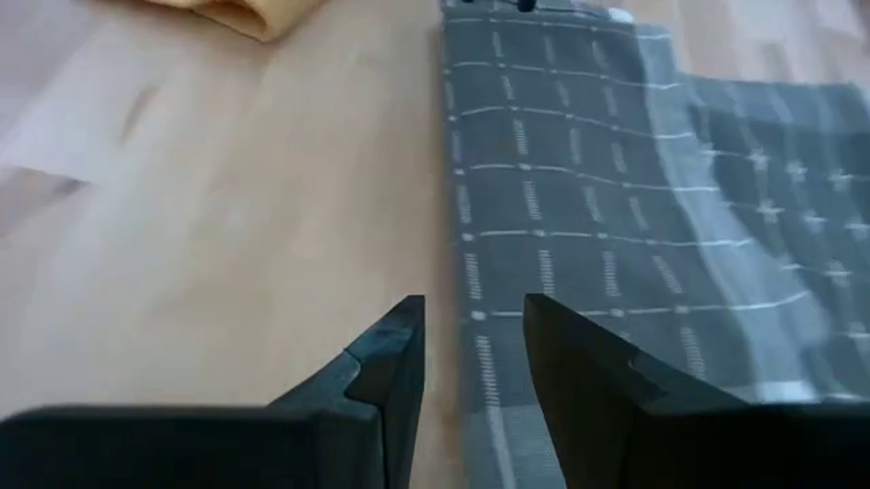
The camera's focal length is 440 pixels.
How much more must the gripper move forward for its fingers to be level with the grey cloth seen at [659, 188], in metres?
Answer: ~0.13 m
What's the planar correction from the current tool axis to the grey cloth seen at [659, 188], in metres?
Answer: Right 0.11 m, up 0.00 m
